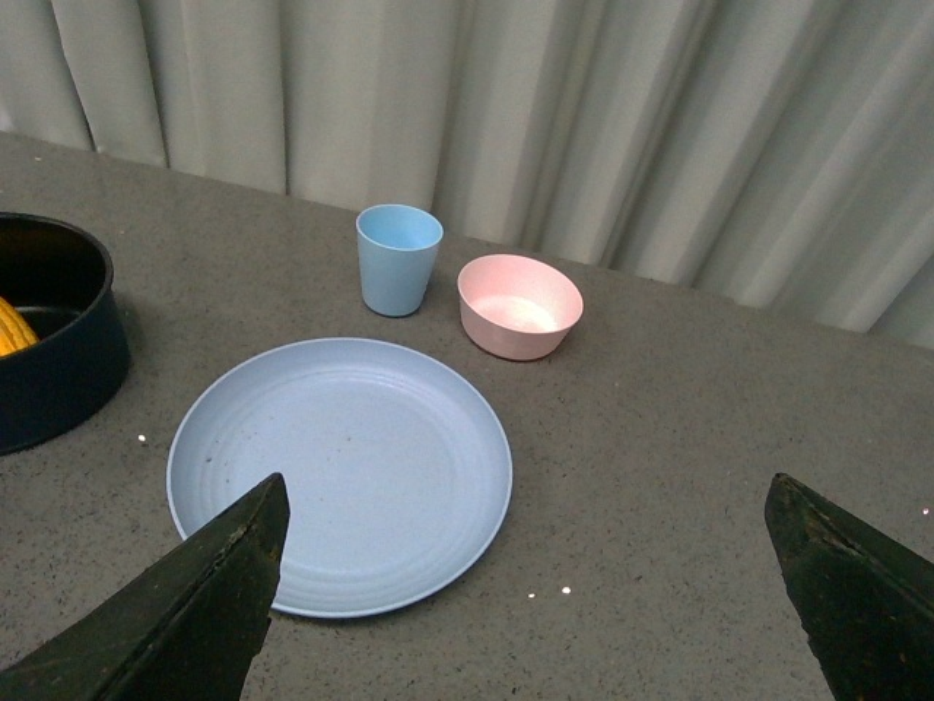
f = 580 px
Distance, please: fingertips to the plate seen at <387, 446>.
Approximately 33.7 centimetres.
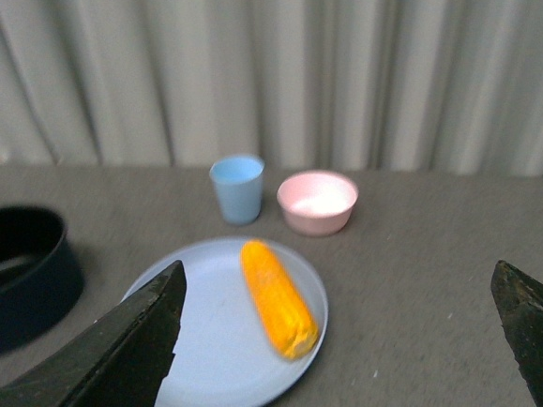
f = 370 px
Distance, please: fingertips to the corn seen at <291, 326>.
Approximately 28.0 centimetres.
